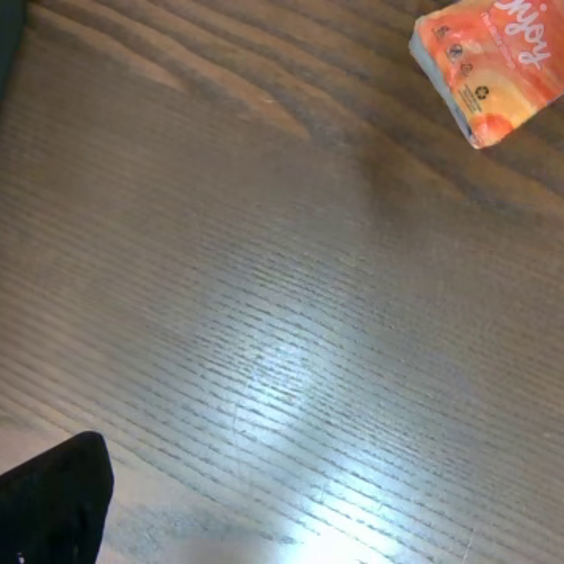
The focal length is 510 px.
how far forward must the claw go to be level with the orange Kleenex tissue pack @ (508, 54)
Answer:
The orange Kleenex tissue pack @ (508, 54): 12.5 centimetres.
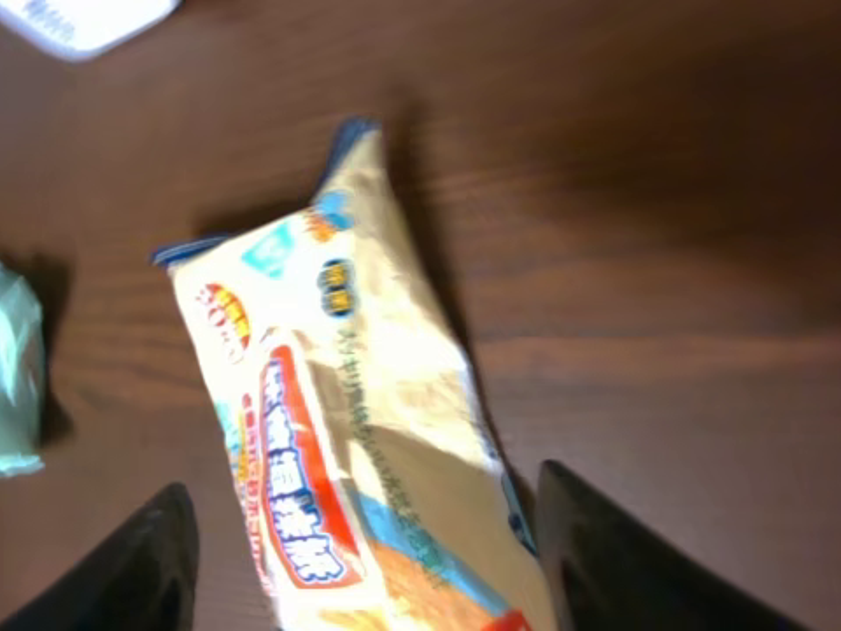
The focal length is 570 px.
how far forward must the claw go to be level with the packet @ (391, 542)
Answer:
The packet @ (391, 542): 6.2 centimetres.
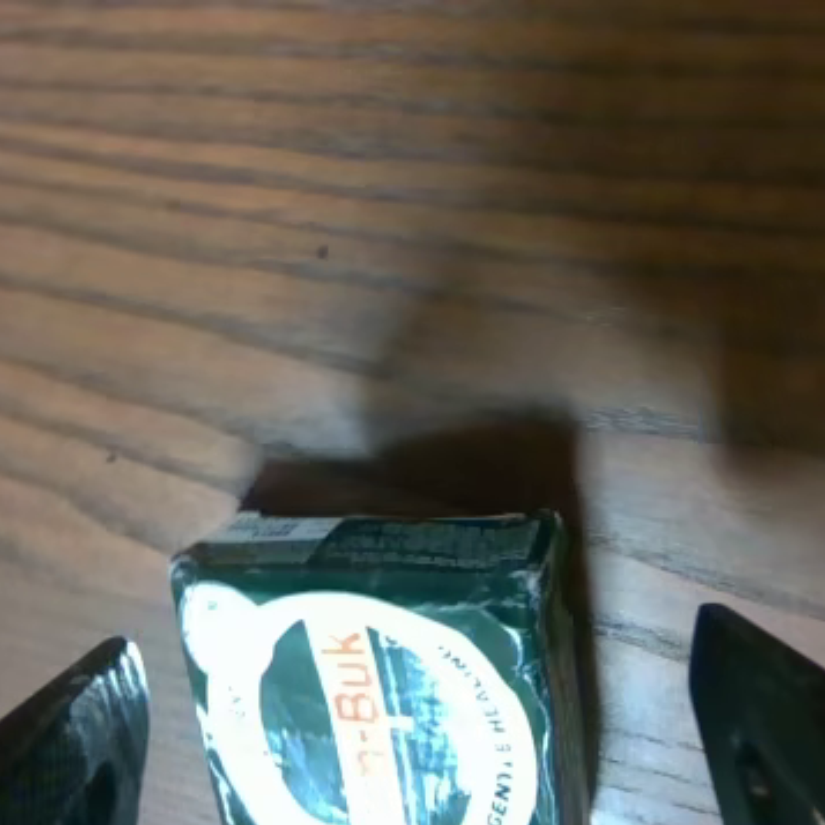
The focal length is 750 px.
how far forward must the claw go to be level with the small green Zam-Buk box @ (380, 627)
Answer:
The small green Zam-Buk box @ (380, 627): 1.5 centimetres.
